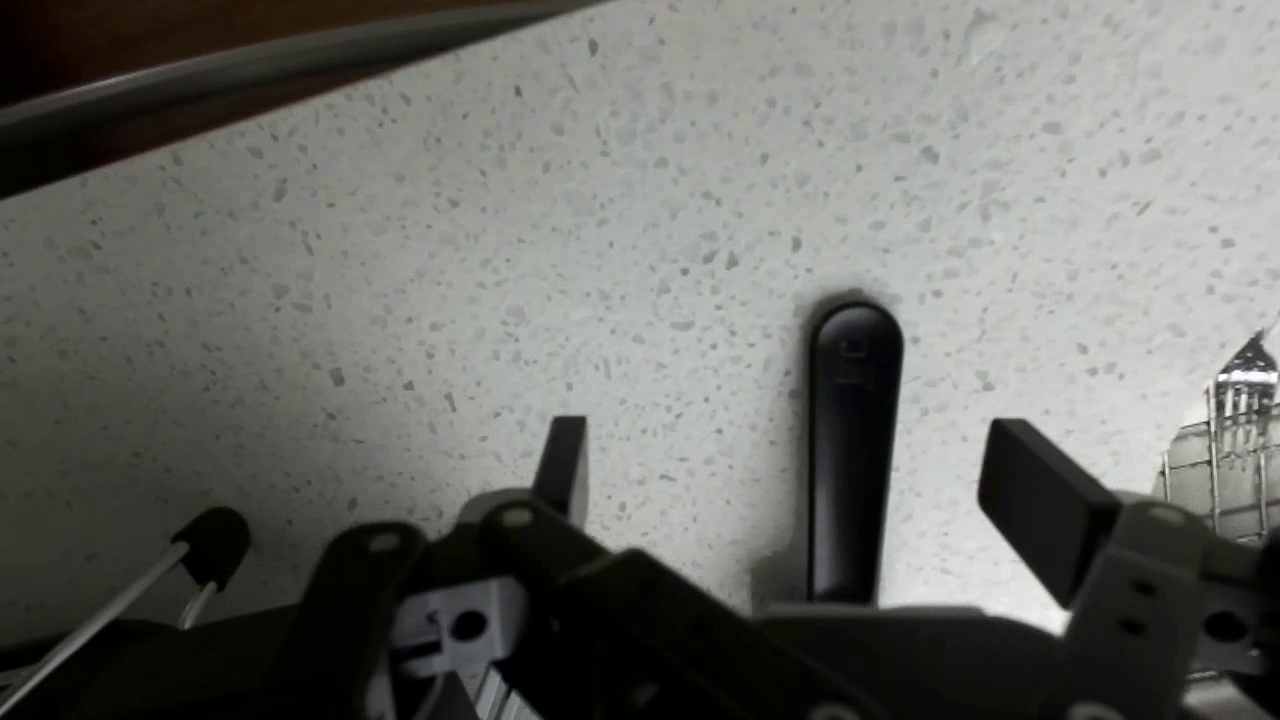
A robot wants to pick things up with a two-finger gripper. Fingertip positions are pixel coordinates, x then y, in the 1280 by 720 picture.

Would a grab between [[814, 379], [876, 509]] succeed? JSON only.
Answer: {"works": false, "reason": "too_narrow"}

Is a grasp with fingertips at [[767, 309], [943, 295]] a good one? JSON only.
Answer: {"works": false, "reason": "slips"}

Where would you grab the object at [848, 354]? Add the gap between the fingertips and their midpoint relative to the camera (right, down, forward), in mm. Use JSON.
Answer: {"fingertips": [[764, 446], [929, 445]], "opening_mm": 45, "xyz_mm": [55, 23, 202]}

